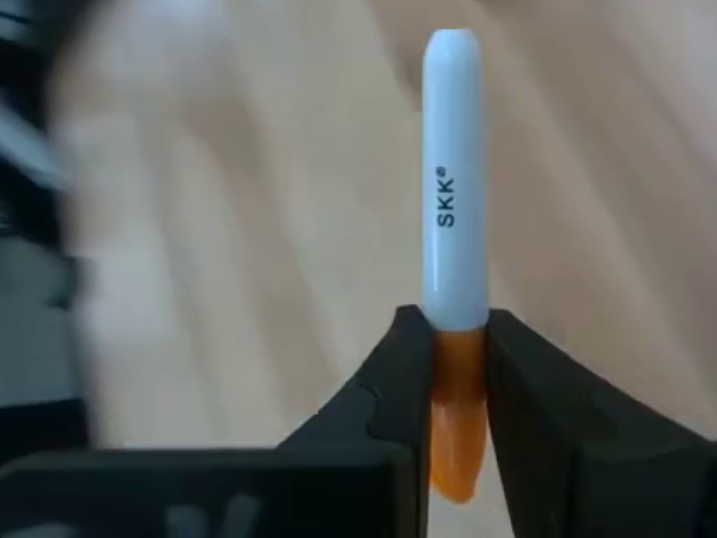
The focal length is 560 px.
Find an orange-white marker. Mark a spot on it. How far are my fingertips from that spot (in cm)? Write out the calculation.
Where the fingertips would meet: at (455, 327), depth ≈ 10.9 cm
Orange-white marker: at (456, 269), depth ≈ 9.8 cm
Forward = object depth - fingertip depth = 9.8 - 10.9 = -1.1 cm
Right of the fingertips ≈ -0.1 cm
Down from the fingertips ≈ -1.2 cm
Total distance = sqrt(forward^2 + right^2 + down^2) = sqrt((-1.1)^2 + (-0.1)^2 + (-1.2)^2) = 1.6 cm
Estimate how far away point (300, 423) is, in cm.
25.1
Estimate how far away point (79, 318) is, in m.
0.405
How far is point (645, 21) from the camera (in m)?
0.173
